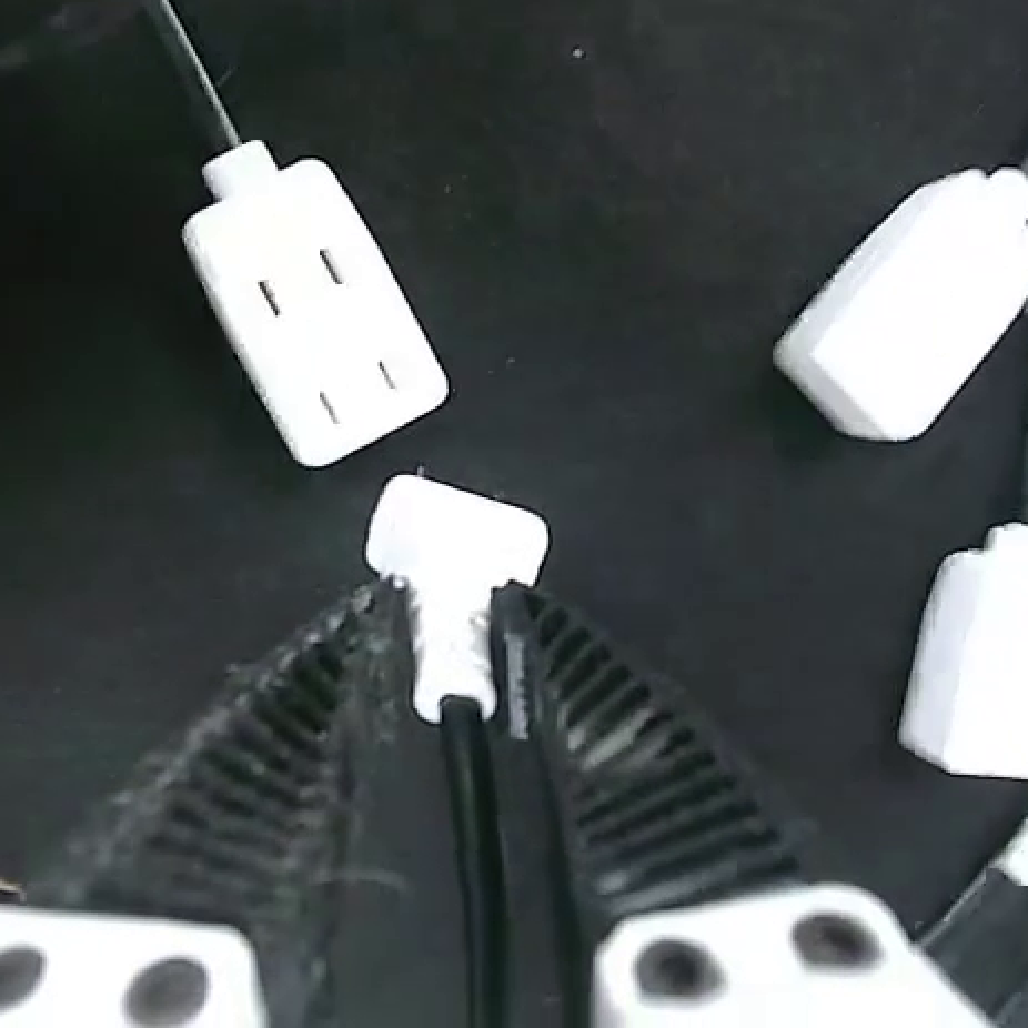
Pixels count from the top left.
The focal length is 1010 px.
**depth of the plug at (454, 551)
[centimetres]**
About 14.0 cm.

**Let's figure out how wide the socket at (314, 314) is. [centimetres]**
3.0 cm

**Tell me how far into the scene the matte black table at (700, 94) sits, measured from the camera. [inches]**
I'd say 7.9 in.

